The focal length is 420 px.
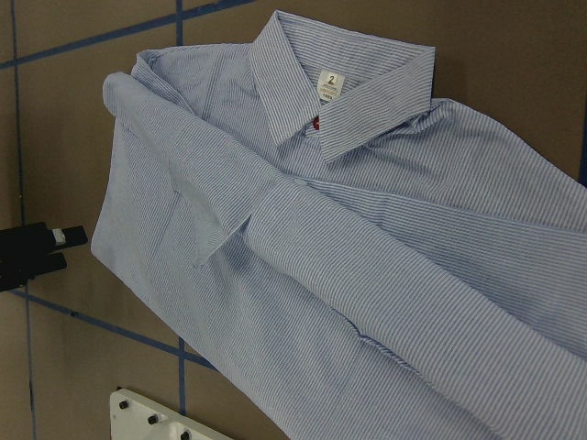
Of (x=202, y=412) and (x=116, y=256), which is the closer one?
(x=202, y=412)

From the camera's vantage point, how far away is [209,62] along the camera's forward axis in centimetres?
44.2

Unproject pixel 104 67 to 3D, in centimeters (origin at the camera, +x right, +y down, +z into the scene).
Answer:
(-24.7, -19.7, 55.0)

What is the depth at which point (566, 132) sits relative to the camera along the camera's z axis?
283 millimetres

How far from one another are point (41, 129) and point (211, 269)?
15.92 inches

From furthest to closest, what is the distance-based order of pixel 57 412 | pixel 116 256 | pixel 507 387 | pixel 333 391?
pixel 57 412 → pixel 116 256 → pixel 333 391 → pixel 507 387

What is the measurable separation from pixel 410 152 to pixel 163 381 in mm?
419

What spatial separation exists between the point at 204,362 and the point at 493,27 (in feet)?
1.442

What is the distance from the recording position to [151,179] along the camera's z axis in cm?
50.2

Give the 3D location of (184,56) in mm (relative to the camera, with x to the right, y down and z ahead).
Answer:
(-119, -176, 460)

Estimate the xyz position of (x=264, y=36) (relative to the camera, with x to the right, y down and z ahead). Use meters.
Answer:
(-0.028, -0.172, 0.400)

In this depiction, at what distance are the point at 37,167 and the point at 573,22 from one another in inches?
27.87

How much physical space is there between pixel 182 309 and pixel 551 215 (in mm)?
375

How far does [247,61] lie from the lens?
41.7cm

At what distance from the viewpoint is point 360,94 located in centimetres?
35.4

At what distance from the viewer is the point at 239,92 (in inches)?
16.73

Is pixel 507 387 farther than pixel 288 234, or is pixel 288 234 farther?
pixel 288 234

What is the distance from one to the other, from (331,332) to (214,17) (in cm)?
33.9

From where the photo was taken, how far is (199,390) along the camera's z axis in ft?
1.658

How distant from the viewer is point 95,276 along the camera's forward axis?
60.4 centimetres

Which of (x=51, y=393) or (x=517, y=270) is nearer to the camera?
(x=517, y=270)

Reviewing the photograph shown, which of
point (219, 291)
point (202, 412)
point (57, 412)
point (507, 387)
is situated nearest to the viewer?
point (507, 387)

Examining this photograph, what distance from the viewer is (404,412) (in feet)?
1.119
